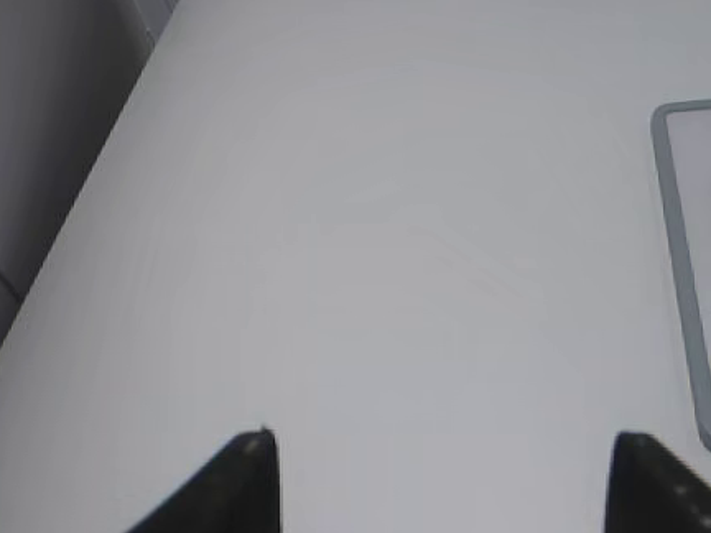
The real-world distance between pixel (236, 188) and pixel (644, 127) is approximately 26 cm.
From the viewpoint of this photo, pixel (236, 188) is 53 cm away.
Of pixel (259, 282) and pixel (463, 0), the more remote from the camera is pixel (463, 0).
